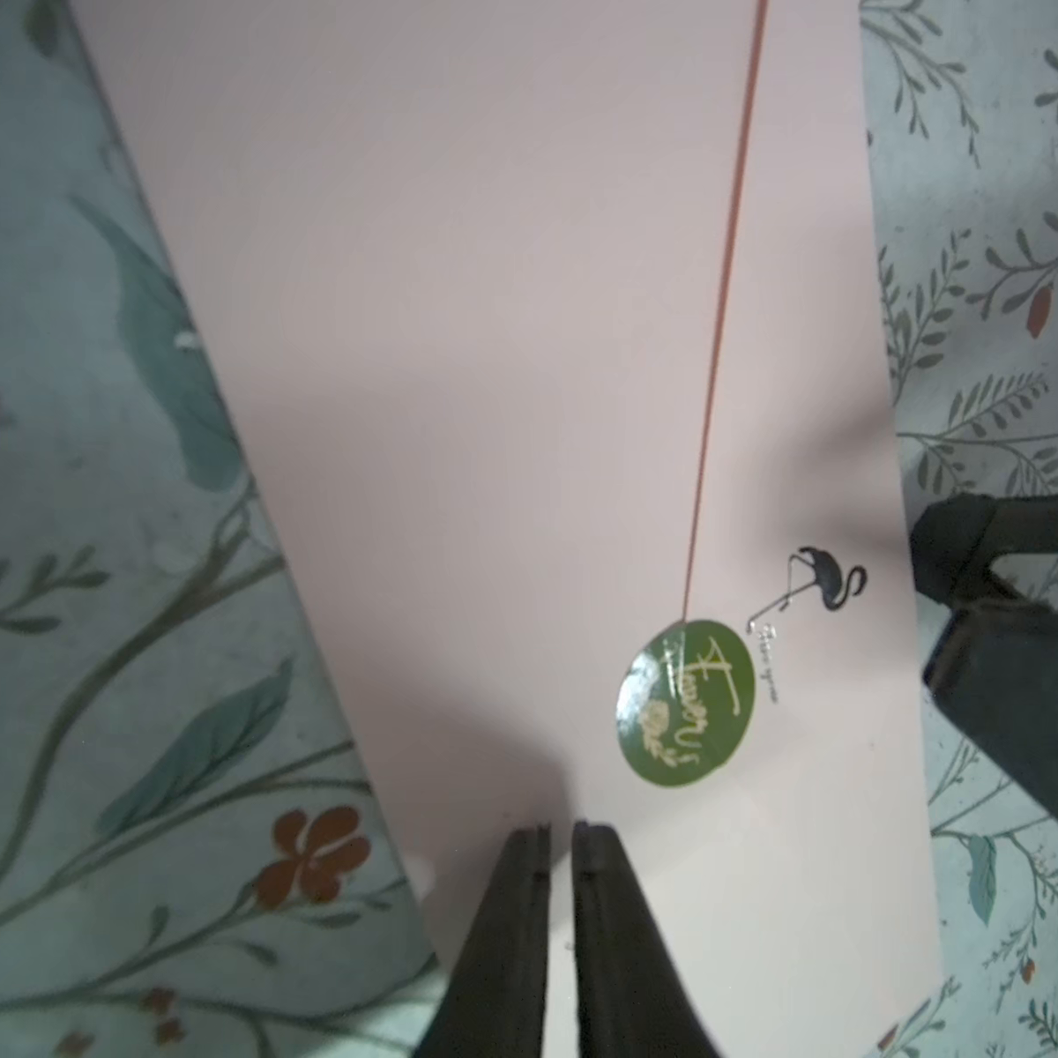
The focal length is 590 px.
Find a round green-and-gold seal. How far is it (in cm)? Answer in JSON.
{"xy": [689, 702], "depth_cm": 9.9}
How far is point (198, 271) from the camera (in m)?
0.066
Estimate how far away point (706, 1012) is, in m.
0.112
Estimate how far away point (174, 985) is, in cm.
7.6
